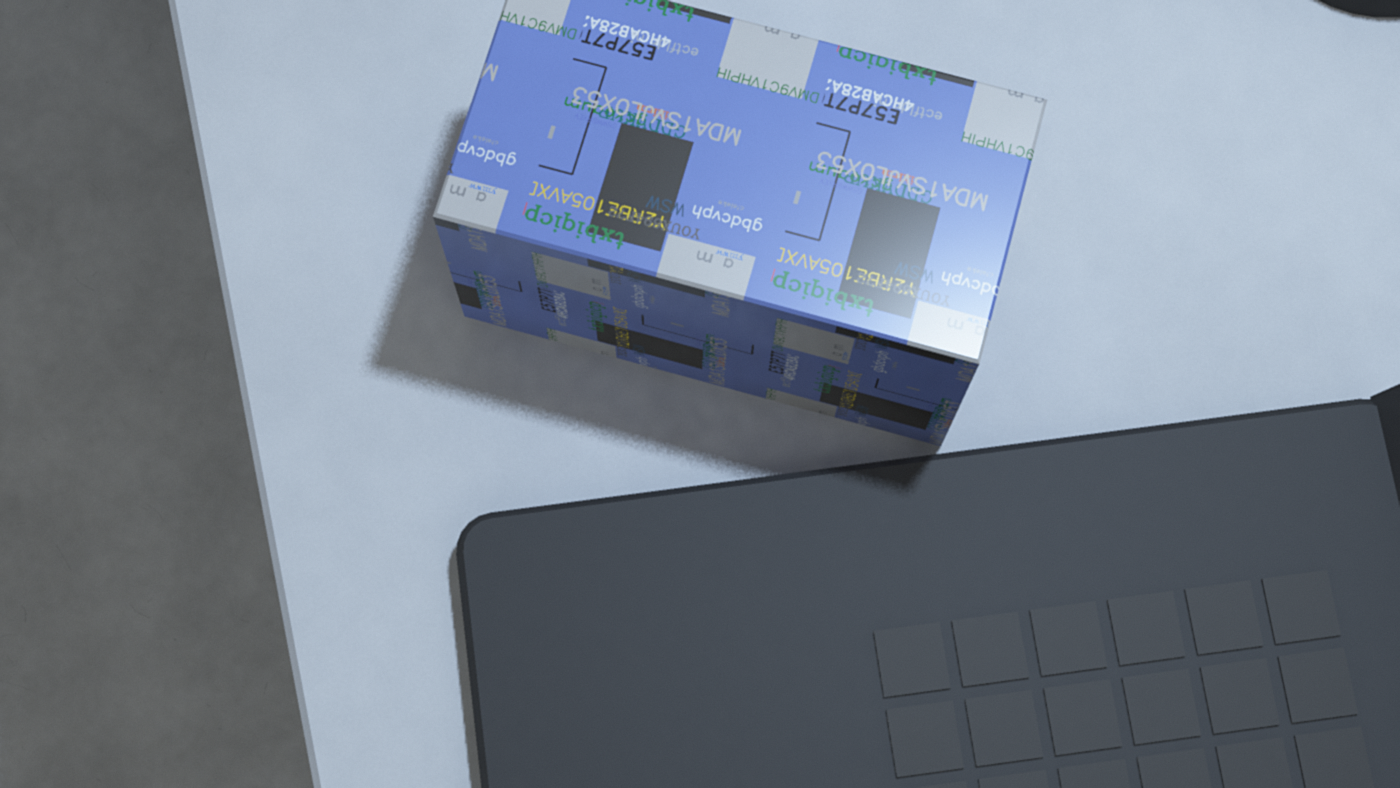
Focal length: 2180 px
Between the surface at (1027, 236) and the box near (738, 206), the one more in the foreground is the box near (738, 206).
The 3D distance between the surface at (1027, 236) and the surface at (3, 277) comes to 0.866 m.
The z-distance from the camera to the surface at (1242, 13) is 0.581 m.
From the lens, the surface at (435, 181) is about 0.566 m away.
